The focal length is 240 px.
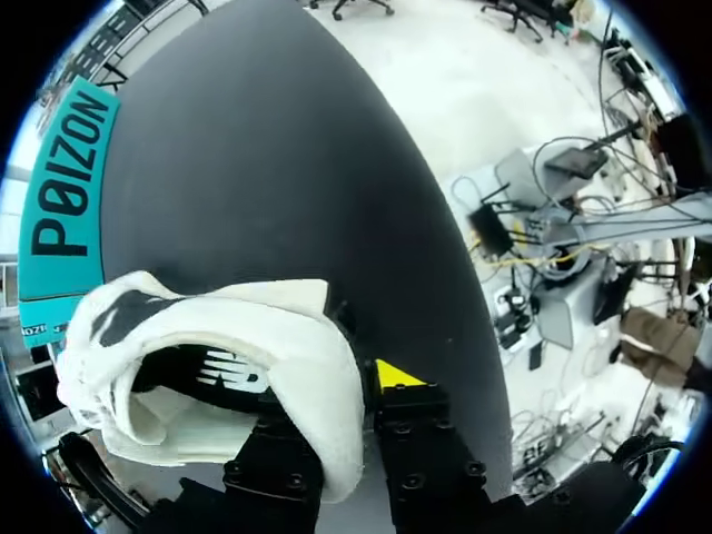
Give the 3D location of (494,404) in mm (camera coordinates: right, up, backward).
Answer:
(120, -115, -156)

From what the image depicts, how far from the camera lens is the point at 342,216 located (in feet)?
0.520

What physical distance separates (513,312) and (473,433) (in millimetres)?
777

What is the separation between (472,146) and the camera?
89.0cm

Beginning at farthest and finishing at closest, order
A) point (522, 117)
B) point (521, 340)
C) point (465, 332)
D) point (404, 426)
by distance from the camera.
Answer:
1. point (522, 117)
2. point (521, 340)
3. point (465, 332)
4. point (404, 426)

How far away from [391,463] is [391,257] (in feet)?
0.414

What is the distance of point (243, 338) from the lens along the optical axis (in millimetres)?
71

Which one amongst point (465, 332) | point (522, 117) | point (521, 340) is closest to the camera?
point (465, 332)

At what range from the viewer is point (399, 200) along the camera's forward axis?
157 mm

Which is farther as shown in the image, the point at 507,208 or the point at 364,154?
the point at 507,208

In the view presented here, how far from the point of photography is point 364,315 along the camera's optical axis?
0.159 m

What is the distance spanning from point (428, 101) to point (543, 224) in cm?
78.0

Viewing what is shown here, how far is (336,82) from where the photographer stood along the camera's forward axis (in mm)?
158

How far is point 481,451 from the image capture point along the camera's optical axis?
0.157m

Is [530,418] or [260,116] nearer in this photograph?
[260,116]

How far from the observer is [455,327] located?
0.157 metres

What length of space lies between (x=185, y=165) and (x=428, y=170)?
0.220m

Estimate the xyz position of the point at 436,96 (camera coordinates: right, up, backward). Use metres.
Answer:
(0.404, 0.898, -0.892)

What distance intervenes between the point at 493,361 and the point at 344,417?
144 mm

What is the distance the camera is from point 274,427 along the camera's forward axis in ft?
0.221

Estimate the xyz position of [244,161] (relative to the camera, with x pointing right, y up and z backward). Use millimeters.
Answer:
(-92, 91, -161)

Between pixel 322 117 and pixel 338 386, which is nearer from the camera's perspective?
pixel 338 386

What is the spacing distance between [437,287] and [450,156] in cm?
97.5
